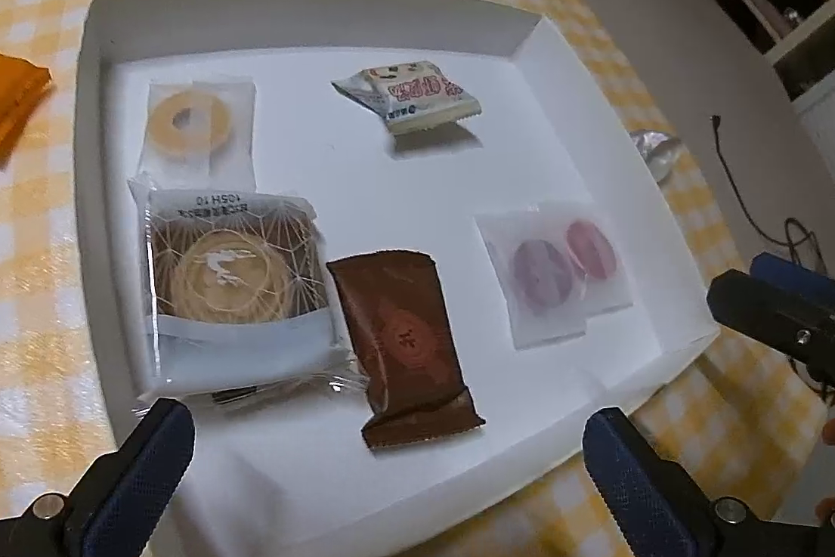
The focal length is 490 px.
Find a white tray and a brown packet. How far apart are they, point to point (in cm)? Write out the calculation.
White tray: pixel (679, 349), depth: about 27.0 cm
Brown packet: pixel (406, 341), depth: about 19.6 cm
Offset in the image plane: about 18.2 cm
Depth offset = 27.0 - 19.6 = 7.4 cm
Total distance = sqrt(offset in the image plane^2 + depth offset^2) = sqrt(18.2^2 + 7.4^2) = 19.6 cm
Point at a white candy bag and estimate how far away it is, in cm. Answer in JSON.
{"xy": [409, 96], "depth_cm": 23.9}
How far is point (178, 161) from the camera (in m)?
0.200
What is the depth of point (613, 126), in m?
0.291
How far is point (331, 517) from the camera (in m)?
0.171
